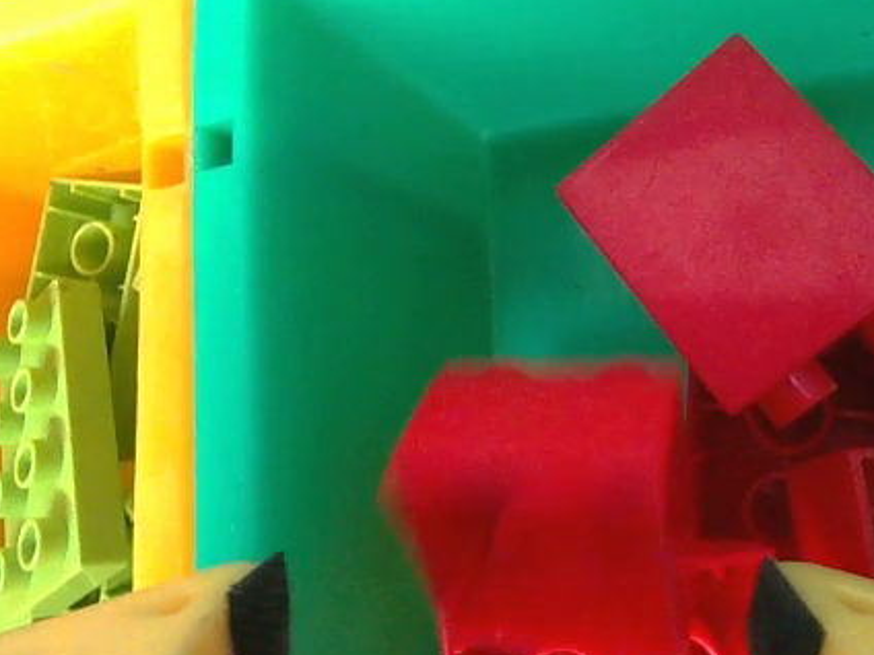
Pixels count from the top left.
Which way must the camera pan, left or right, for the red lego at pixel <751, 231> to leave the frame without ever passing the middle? Left.
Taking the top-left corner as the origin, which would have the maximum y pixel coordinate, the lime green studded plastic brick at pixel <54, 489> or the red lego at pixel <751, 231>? The lime green studded plastic brick.
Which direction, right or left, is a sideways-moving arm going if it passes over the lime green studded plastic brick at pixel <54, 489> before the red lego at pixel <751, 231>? Right.
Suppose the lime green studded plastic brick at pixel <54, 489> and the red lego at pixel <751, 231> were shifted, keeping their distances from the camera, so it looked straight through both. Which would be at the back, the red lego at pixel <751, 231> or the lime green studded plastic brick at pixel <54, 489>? The lime green studded plastic brick.
